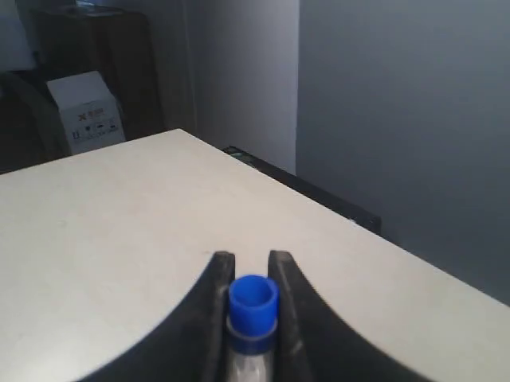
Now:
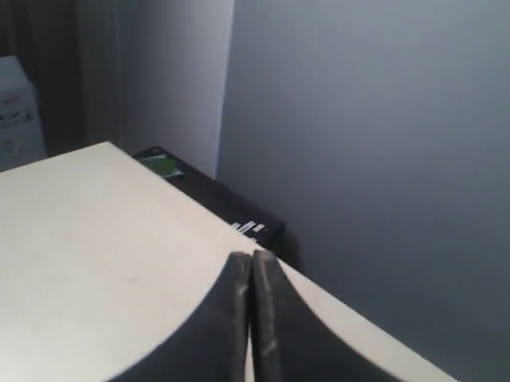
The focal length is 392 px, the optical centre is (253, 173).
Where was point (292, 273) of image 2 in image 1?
[400, 252]
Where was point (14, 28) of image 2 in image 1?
[99, 44]
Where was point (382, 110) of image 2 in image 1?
[504, 50]
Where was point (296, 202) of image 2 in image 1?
[392, 189]
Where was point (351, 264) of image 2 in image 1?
[471, 260]
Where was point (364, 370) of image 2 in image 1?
on the gripper
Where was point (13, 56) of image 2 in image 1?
[96, 72]
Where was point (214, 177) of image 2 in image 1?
[294, 173]
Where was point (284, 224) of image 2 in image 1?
[378, 217]
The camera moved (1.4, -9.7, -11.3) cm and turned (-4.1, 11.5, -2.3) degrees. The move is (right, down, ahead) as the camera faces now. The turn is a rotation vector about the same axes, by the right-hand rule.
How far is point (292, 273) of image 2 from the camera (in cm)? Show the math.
Match in image 1: (400, 252)
Lens distortion: small
Corrected for the turn = (400, 252) rotated by (4.1, -11.5, 2.3) degrees = (312, 224)
Disparity in y = 224 − 273 = -49 px
Pixels from centre = 224 − 173 = 51 px
Depth = (focal length × move down − pixels from centre × move ahead) / disparity = (392 × (-9.7) − 51 × (-11.3)) / (-49) = (-3802.4 − (-576.3)) / (-49) = -3226.1 / (-49) = 65.8 cm
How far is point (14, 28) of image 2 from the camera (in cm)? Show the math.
Match in image 1: (99, 44)
Lens distortion: small
Corrected for the turn = (99, 44) rotated by (4.1, -11.5, 2.3) degrees = (-1, -13)
Disparity in y = -13 − 28 = -41 px
Pixels from centre = -13 − 173 = -186 px
Depth = (focal length × move down − pixels from centre × move ahead) / disparity = (392 × (-9.7) − (-186) × (-11.3)) / (-41) = (-3802.4 − 2101.8) / (-41) = -5904.2 / (-41) = 144.0 cm
